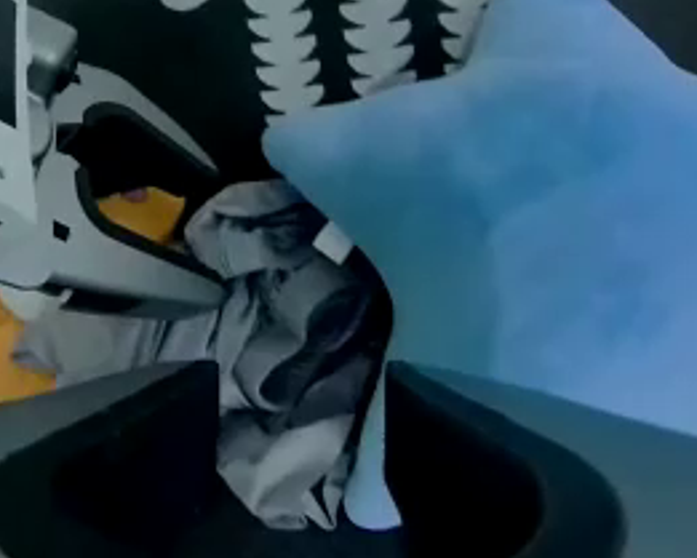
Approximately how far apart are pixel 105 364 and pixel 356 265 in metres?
0.183

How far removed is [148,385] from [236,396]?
0.175 meters

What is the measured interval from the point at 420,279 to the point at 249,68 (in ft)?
0.628

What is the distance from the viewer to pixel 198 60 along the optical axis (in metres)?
0.254

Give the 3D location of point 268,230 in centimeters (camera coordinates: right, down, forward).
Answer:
(-5.2, -3.0, 26.0)

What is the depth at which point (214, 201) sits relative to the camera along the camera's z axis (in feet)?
0.879

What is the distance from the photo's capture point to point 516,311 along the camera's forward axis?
16.9 cm

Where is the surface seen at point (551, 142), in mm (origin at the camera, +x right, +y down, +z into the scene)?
(93, -56, 168)

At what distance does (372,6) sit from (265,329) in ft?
0.752

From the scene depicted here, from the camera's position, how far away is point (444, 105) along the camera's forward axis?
0.606 ft

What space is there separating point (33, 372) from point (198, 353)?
151 mm

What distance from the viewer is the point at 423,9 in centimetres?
23.3

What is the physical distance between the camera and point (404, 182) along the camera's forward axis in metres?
0.197

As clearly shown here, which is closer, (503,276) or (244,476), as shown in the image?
(503,276)

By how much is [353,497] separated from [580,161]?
0.218 meters

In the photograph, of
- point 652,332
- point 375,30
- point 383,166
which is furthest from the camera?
point 375,30

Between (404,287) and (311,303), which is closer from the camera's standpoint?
(404,287)

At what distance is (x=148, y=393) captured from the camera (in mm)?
84

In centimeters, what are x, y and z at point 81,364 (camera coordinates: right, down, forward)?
(-18.8, 7.2, 26.4)

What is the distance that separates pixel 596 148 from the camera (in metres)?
0.162

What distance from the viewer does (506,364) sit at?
16.9 centimetres

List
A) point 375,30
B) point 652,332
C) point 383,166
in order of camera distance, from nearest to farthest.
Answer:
point 652,332 < point 383,166 < point 375,30

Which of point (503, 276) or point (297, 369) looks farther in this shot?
point (297, 369)
